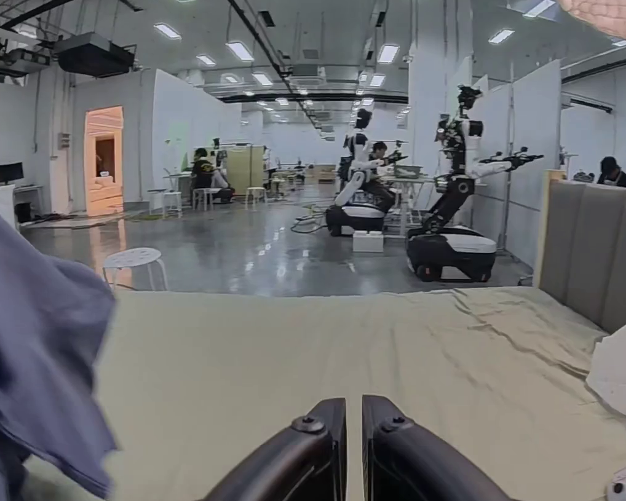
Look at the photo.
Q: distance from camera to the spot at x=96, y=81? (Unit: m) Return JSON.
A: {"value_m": 6.106}
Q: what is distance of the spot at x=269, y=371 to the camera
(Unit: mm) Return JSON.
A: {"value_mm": 613}
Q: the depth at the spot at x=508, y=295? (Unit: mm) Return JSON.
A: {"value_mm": 909}
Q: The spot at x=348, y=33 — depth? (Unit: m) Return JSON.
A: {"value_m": 6.788}
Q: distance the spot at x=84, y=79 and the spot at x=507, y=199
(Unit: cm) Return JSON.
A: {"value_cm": 825.9}
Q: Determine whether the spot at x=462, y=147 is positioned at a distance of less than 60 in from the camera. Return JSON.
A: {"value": false}
